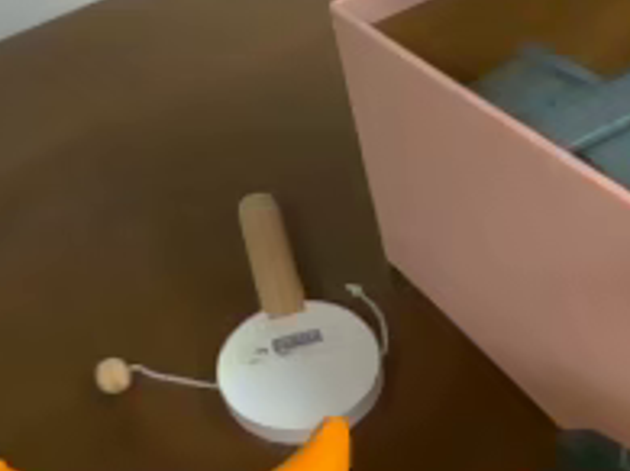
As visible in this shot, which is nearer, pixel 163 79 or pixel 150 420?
pixel 150 420

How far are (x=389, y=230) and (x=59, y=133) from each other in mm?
202

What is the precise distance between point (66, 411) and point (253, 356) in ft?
0.219

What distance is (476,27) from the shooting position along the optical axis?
13.52 inches

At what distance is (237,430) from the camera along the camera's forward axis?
1.101ft

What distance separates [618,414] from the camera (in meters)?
0.282

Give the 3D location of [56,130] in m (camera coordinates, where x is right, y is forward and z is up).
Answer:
(-0.126, 0.502, 0.051)

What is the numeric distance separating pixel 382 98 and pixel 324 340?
0.079m

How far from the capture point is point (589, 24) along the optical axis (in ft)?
1.187

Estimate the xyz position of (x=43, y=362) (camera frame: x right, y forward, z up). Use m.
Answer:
(-0.097, 0.374, -0.047)

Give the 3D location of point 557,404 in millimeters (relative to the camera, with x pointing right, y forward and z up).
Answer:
(61, 313, -44)

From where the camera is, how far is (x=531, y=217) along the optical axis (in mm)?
273

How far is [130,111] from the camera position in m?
0.501

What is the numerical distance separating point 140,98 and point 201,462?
234 mm

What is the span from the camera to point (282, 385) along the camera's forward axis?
335 millimetres

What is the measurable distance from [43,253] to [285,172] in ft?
0.343

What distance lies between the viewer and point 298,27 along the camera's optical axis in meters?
0.533

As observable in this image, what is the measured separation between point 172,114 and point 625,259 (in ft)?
0.929

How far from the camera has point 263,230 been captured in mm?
391
